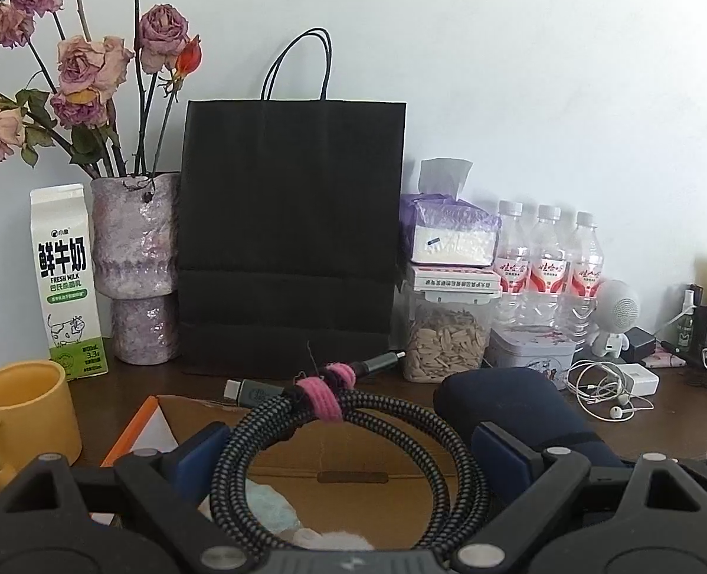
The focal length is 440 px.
Range to the black bag @ (292, 234) (millimeters)? Use a full sentence.
Answer:
From the viewpoint of this photo, the black bag @ (292, 234) is 487 mm away.
how far the black bag @ (292, 234) from point (238, 487)
I need it in millimeters. Use a full sentence.
Answer:
The 3D distance between the black bag @ (292, 234) and point (238, 487) comes to 394 mm.
Distance of point (651, 125) from the lens (millimeters)? Use a full sentence.
Answer:
The camera is separated from point (651, 125) by 564 mm.
Point (238, 487) vs point (218, 78), which is nearer the lens? Use a full sentence.
Answer:
Between point (218, 78) and point (238, 487), the nearer to the camera turns out to be point (238, 487).
Between point (158, 254) and point (166, 496), which is further from where the shot was taken? Use a full sentence.
Answer:
Given point (166, 496) and point (158, 254), the farther one from the lens is point (158, 254).
Would you say point (403, 91) lies more than 1000 mm from where the camera is?
Answer:
No
From where this photo was taken, how far away is point (95, 0) (millimeters)? Use a full sentence.
Answer:
Point (95, 0) is at a depth of 483 mm.
